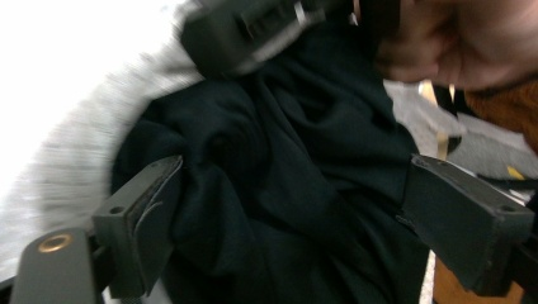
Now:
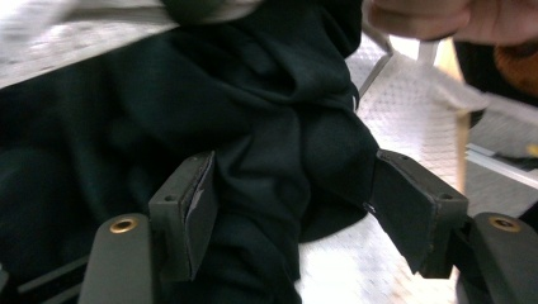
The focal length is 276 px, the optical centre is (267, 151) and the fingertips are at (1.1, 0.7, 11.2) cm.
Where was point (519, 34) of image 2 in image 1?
[480, 83]
